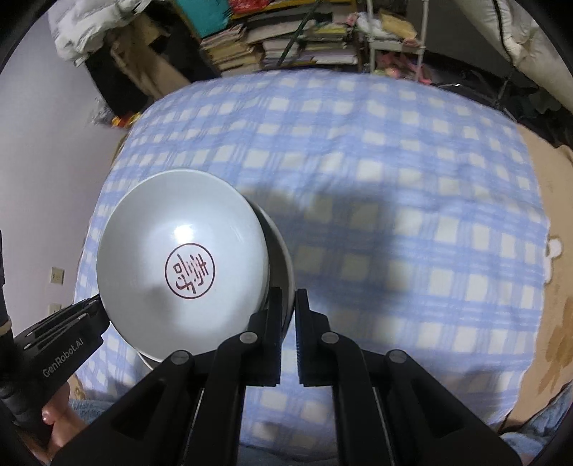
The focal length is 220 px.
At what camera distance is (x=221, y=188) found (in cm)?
11.9

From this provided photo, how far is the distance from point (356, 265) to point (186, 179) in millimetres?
177

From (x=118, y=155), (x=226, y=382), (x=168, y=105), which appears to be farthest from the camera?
(x=118, y=155)

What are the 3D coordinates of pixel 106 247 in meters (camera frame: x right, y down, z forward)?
(-0.119, 0.007, 0.110)

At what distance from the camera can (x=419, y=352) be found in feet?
0.585

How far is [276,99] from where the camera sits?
0.989ft

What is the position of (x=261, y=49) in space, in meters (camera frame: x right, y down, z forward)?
(-0.114, -0.873, 0.744)

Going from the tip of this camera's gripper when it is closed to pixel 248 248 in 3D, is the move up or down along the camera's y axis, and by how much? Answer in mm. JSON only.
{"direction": "up", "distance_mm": 30}

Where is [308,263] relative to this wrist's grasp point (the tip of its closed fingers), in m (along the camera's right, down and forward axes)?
(0.023, -0.009, 0.102)

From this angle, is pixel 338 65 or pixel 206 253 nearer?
pixel 206 253

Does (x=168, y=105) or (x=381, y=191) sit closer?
(x=381, y=191)

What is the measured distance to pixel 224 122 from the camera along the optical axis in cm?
31.7

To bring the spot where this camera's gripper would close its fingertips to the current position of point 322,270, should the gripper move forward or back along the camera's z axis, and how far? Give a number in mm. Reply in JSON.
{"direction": "forward", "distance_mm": 97}

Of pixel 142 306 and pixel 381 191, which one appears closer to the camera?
pixel 142 306

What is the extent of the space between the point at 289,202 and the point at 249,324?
0.594ft

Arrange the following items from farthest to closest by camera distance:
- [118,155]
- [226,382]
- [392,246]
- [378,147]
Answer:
[118,155] → [378,147] → [392,246] → [226,382]

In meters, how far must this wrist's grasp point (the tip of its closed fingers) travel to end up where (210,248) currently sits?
0.062

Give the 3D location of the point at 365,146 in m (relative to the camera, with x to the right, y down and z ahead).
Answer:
(0.099, -0.113, 0.244)

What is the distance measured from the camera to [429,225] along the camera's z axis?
0.204m

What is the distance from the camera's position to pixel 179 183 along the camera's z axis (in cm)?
12.2

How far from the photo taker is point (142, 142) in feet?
1.233

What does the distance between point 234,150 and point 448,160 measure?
29.0 centimetres

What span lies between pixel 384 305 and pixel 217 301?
161 mm

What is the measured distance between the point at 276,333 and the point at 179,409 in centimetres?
4.9

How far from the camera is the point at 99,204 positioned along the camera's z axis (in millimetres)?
393

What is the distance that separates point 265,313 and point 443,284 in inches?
7.81

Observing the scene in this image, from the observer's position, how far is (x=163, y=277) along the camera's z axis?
14.2 cm
